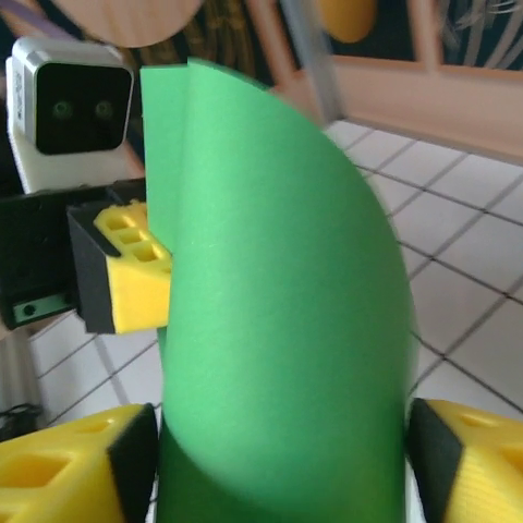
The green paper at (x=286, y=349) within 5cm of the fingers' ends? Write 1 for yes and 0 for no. 1
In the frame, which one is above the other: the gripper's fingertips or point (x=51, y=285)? point (x=51, y=285)
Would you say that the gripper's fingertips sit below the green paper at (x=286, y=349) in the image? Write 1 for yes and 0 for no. 1
